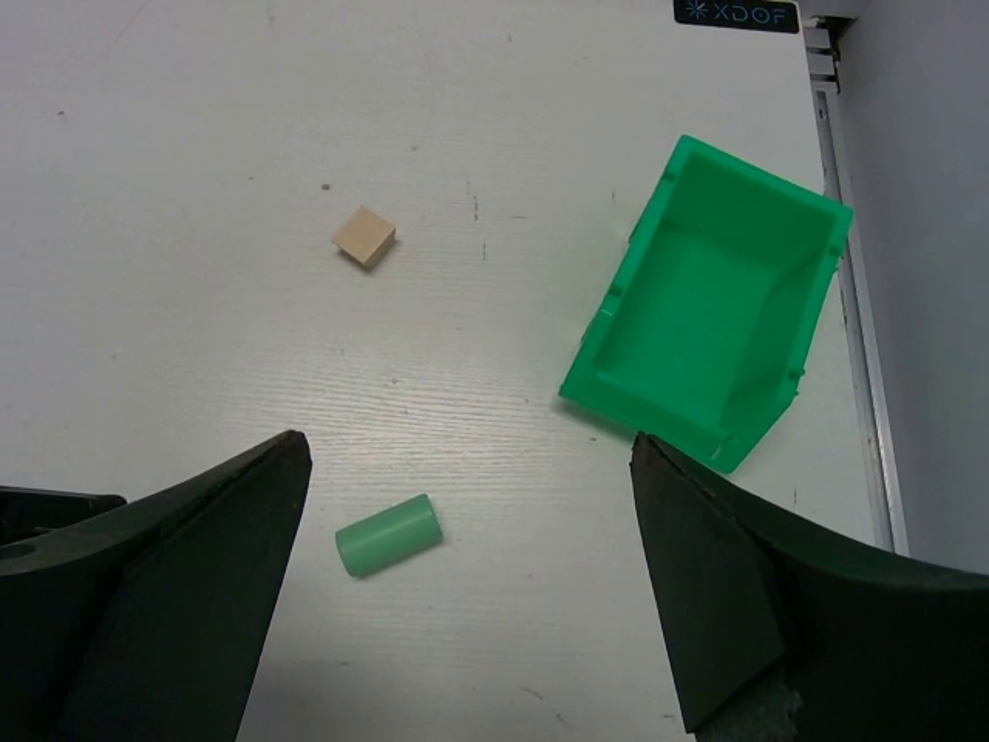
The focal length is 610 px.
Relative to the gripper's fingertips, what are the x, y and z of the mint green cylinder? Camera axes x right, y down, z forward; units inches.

-2.4, 3.1, 8.3

